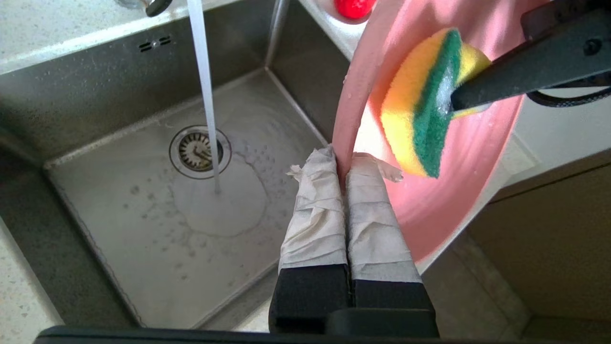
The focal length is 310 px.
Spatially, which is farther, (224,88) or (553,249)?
(553,249)

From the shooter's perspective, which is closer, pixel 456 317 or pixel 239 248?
pixel 239 248

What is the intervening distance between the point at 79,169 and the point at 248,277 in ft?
1.147

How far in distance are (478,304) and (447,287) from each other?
166 millimetres

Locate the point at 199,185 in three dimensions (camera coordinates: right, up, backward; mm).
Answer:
(-209, -18, -595)

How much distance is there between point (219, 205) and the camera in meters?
0.591

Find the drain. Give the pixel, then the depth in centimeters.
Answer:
(199, 150), 62.1 centimeters

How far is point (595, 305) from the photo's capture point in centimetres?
119.4

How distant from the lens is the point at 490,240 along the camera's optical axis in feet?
4.703

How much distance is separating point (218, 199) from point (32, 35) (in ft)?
1.153

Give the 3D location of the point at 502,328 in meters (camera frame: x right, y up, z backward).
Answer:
(0.892, -0.706, -1.419)

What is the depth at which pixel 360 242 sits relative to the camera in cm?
8.9

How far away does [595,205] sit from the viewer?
3.317 feet

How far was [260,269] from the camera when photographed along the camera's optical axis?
0.568m

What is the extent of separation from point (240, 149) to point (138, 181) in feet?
0.660

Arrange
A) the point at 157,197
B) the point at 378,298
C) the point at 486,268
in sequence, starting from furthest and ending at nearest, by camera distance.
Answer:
the point at 486,268
the point at 157,197
the point at 378,298

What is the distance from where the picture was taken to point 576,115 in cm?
42.8

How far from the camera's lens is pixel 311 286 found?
0.078 m
